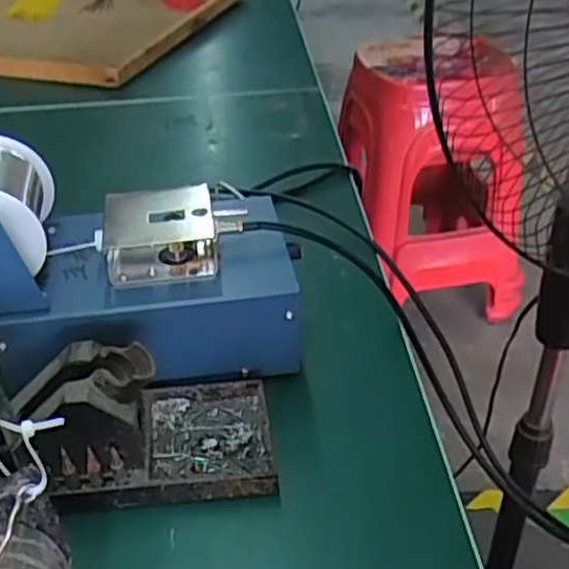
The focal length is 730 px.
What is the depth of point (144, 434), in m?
0.360
